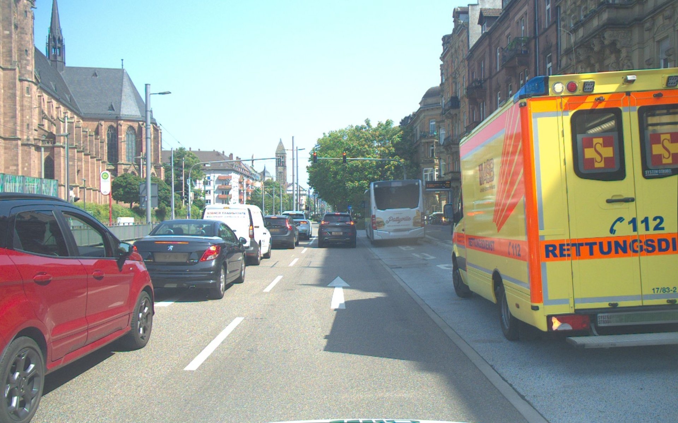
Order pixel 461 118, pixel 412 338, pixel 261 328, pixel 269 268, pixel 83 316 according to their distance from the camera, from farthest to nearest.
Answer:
pixel 461 118 > pixel 269 268 > pixel 261 328 > pixel 412 338 > pixel 83 316

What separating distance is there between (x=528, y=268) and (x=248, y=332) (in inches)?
144

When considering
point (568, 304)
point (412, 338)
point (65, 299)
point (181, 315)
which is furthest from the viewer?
point (181, 315)

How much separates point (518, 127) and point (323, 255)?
16.2m

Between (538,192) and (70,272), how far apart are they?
14.3 ft

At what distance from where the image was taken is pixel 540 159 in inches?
220

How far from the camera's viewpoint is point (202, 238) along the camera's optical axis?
1043cm

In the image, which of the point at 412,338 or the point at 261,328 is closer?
the point at 412,338

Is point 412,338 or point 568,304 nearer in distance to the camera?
point 568,304

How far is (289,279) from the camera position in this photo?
45.0 feet

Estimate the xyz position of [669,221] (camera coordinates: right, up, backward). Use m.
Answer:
(3.14, -0.12, -5.51)

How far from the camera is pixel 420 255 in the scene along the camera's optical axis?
2078 cm

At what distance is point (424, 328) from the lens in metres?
7.77

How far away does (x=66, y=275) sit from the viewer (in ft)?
15.0

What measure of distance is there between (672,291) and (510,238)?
5.30 feet

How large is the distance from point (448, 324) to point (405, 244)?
19.6 metres

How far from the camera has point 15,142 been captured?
253 feet

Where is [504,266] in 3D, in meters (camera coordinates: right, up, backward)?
(1.95, -0.67, -6.93)

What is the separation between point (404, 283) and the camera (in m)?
12.9

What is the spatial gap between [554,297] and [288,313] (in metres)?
4.52

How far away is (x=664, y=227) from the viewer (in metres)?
5.53

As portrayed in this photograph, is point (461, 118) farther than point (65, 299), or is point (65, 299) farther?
point (461, 118)

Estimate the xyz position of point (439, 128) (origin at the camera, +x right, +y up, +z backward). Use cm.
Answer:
(1148, 911, -6877)
